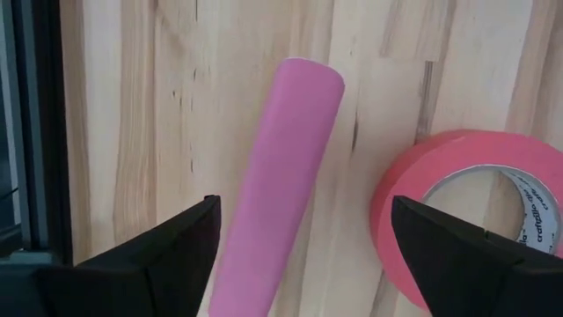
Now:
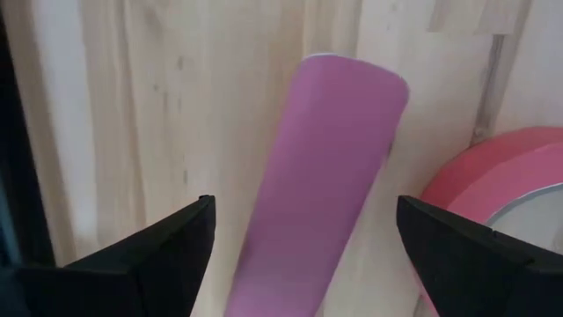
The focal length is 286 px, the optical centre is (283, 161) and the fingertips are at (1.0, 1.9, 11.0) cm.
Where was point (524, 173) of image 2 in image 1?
[448, 158]
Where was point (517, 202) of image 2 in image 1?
[445, 181]
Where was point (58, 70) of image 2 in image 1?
[98, 79]
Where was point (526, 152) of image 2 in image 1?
[449, 141]
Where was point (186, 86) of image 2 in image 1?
[197, 94]
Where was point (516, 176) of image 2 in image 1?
[442, 160]
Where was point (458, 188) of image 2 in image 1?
[402, 171]
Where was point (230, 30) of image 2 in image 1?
[235, 51]
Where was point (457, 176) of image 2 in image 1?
[403, 163]
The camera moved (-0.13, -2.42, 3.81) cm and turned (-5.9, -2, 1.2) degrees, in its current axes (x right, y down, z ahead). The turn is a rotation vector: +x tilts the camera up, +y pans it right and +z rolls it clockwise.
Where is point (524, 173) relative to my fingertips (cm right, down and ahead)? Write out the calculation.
Same point in image 1: (448, 158)
Lens distortion: small
Corrected for the turn = (448, 158) rotated by (5.9, 2, -1.2) degrees = (462, 124)
Disparity in x = 462 - 524 = -62 px
Pixels from centre = 462 - 283 = 179 px
Depth = (focal length · move right - pixels from centre · move ahead) / disparity = (286 · (-0.13) - 179 · 3.81) / (-62) = (-37.18 - 681.99) / (-62) = -719.17 / (-62) = 11.6 cm
Right of the camera = (x - centre x) · depth / focal length = (524 - 283) · 11.6 / 286 = 9.8 cm
Down from the camera = (y - centre y) · depth / focal length = (173 - 161) · 11.6 / 286 = 0.5 cm
Offset = (right, down, depth) - fingertips = (9.8, 0.5, 11.6) - (1.0, 1.9, 11.0) = (8.8, -1.4, 0.6) cm
Between the fingers? no
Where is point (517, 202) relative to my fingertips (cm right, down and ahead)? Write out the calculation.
Same point in image 1: (445, 181)
Lens distortion: small
Corrected for the turn = (445, 181) rotated by (5.9, 2, -1.2) degrees = (458, 148)
Disparity in x = 458 - 517 = -59 px
Pixels from centre = 458 - 283 = 175 px
Depth = (focal length · move right - pixels from centre · move ahead) / disparity = (286 · (-0.13) - 175 · 3.81) / (-59) = (-37.18 - 666.75) / (-59) = -703.93 / (-59) = 11.9 cm
Right of the camera ≈ 9.9 cm
Down from the camera ≈ 1.7 cm
Offset = (right, down, depth) - fingertips = (9.9, 1.7, 11.9) - (1.0, 1.9, 11.0) = (8.9, -0.2, 0.9) cm
Between the fingers? no
